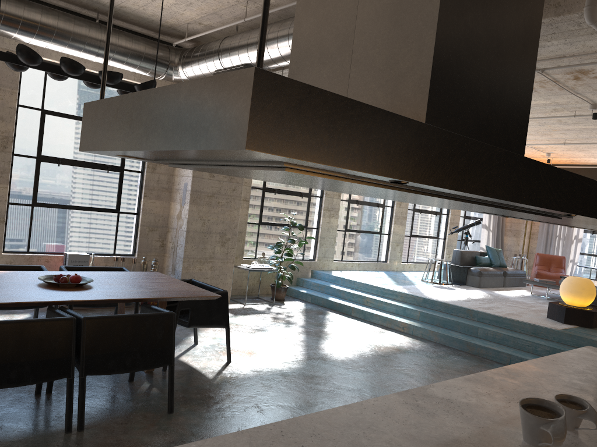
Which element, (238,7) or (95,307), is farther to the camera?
(238,7)

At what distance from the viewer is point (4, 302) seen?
11.7 ft

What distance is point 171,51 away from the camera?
274 inches

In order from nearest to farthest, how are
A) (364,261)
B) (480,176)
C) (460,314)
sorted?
(480,176) < (460,314) < (364,261)

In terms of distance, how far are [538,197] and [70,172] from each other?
701cm

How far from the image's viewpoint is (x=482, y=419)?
1891 millimetres

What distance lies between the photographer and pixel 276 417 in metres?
4.01

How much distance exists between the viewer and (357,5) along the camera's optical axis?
1036 millimetres

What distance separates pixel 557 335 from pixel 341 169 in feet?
22.7

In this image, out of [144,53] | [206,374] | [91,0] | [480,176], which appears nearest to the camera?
[480,176]

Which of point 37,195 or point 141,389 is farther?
point 37,195

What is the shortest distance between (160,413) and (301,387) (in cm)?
138

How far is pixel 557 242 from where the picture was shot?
14.2 m

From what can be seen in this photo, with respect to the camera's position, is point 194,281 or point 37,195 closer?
point 194,281

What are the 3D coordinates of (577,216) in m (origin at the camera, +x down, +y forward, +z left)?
(-0.02, 1.28, -0.69)

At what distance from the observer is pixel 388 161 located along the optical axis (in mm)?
726

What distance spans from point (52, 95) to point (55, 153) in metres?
0.76

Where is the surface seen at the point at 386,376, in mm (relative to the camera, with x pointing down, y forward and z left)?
(1591, 5355, -909)

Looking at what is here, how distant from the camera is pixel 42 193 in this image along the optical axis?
6830 millimetres

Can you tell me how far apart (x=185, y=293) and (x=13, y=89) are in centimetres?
384

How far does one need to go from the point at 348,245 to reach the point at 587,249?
7.33 m

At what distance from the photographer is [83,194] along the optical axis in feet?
23.6

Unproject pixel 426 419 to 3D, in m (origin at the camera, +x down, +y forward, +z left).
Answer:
(0.69, 1.82, -0.45)
